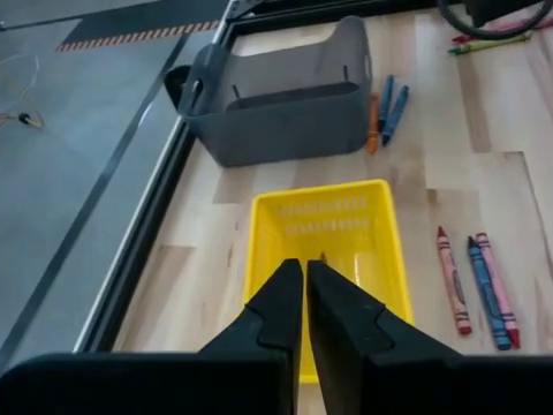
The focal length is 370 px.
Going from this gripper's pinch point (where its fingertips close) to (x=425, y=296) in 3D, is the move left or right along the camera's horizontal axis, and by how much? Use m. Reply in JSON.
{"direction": "right", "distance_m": 0.110}

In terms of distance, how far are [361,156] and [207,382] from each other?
1.251ft

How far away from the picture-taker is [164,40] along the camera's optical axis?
2.509m

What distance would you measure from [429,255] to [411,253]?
14mm

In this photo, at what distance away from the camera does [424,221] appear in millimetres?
334

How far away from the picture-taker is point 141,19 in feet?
9.213

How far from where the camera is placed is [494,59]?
435 millimetres

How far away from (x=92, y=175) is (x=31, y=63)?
5.457 feet

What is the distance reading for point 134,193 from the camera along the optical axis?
170.3cm

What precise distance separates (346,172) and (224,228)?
13.9 cm

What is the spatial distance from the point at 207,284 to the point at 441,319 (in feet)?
0.662

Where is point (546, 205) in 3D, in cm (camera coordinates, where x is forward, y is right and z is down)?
(31.6, 22.8, -0.1)

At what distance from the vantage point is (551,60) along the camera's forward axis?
41.3 cm

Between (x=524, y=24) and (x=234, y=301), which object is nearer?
(x=234, y=301)

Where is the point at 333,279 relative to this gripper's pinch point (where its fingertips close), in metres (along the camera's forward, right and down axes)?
(-0.020, 0.005, -0.003)

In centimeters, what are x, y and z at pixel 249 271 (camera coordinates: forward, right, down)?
(28.1, -2.0, 4.8)

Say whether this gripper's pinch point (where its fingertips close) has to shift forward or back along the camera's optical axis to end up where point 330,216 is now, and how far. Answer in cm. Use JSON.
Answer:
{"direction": "forward", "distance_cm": 22.0}

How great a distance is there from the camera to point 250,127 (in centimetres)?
37.7

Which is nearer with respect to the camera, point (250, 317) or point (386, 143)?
point (250, 317)

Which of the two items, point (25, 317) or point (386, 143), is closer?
point (386, 143)

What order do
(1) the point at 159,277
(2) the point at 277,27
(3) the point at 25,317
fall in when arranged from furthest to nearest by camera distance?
(3) the point at 25,317, (2) the point at 277,27, (1) the point at 159,277

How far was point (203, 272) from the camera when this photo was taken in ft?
1.177

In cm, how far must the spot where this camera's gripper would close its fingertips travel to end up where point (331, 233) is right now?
23.6

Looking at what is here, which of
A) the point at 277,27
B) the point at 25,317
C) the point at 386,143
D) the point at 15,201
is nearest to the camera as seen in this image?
the point at 386,143

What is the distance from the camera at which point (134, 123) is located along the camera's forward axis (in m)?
2.037

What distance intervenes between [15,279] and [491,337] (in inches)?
72.30

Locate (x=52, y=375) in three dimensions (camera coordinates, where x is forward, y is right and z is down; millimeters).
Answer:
(34, -21, 16)
